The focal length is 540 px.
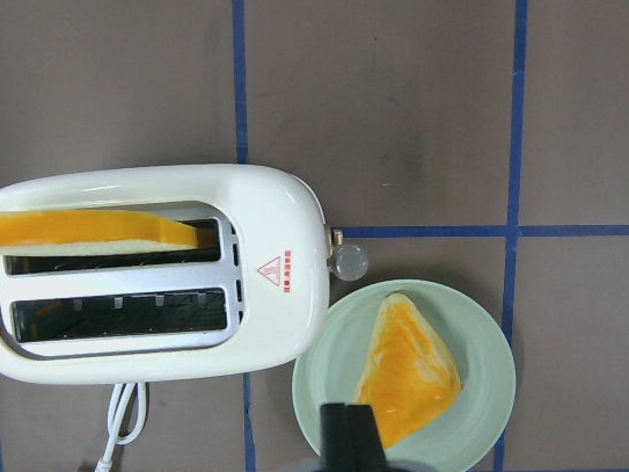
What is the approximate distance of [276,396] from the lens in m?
0.50

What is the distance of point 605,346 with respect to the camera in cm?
49.9

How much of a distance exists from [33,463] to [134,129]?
33.5 centimetres

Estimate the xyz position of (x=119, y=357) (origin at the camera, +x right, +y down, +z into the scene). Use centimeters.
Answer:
(-11.7, 7.3, 32.1)

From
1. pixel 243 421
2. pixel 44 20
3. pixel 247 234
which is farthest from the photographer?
pixel 243 421

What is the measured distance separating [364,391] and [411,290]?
9.7 cm

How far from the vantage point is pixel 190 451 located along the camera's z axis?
509 mm

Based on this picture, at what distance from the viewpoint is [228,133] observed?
18.38 inches

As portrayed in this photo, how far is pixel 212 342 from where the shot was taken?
0.33 meters

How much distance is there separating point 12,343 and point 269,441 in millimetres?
266

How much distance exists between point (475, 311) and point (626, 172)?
180mm

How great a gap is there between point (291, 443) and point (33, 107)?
382mm

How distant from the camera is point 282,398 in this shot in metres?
0.50

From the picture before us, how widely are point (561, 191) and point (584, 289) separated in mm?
92

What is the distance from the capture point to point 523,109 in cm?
46.7

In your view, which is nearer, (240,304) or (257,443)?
(240,304)

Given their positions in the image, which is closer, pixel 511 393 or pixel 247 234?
pixel 247 234

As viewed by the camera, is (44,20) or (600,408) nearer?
(44,20)

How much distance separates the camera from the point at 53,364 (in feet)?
1.05

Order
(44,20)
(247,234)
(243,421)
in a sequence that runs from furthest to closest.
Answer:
(243,421), (44,20), (247,234)

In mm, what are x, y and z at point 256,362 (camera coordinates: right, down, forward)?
(-35, 76, 324)

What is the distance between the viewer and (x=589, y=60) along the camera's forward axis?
46.1 centimetres

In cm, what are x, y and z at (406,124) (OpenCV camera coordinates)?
(7.9, -9.6, 46.8)
